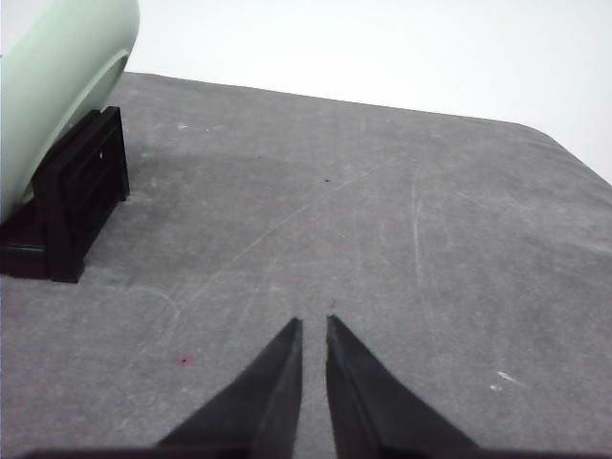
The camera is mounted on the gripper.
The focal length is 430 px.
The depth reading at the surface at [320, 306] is 30 cm.
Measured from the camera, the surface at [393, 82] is 69 cm away.
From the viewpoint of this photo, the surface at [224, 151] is 48 cm away.
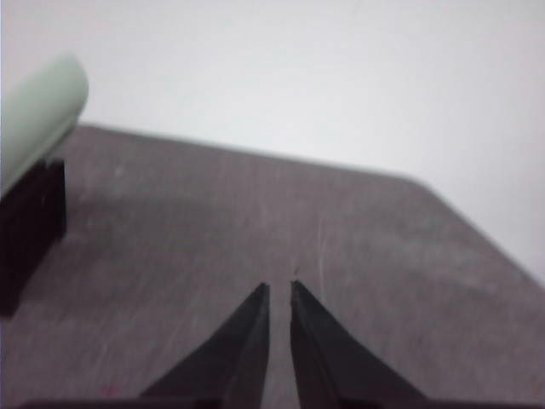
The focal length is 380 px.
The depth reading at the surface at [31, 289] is 31 cm.
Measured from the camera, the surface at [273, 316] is 34 cm away.
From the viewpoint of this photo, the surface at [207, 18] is 63 cm away.
